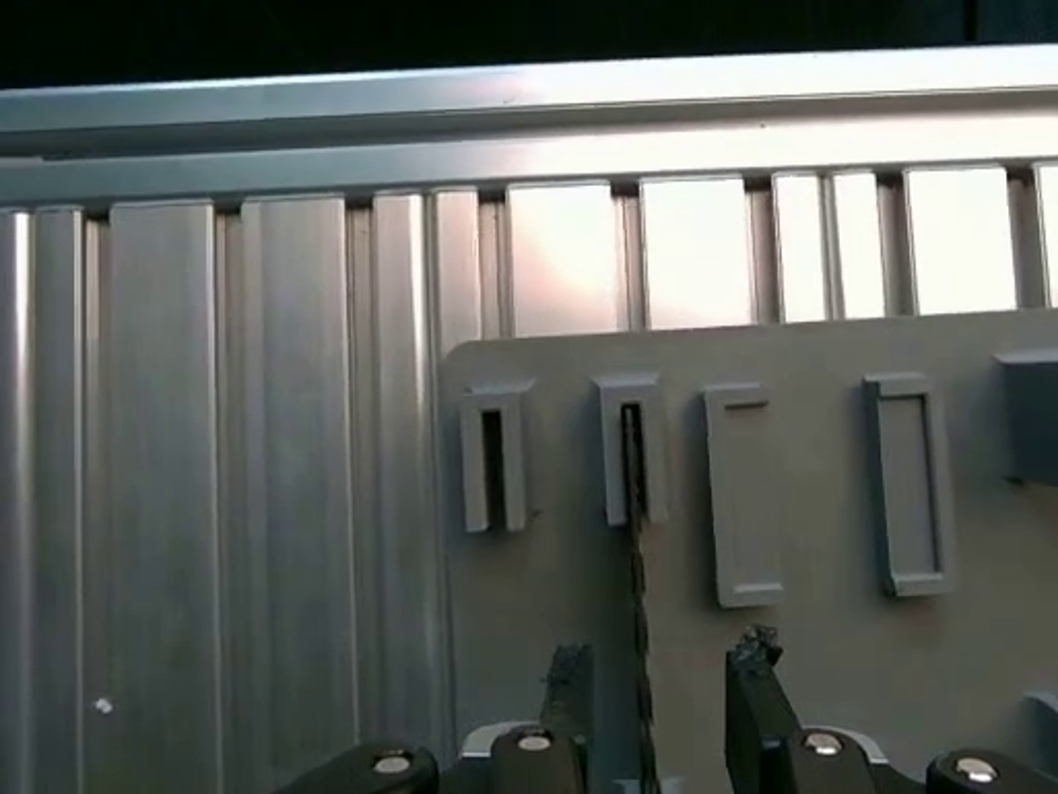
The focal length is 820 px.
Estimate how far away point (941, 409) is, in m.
0.223
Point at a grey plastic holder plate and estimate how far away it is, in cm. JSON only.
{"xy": [844, 510], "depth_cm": 23.1}
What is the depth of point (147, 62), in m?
1.069
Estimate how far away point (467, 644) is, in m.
0.229
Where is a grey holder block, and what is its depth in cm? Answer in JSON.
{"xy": [904, 407], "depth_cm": 22.5}
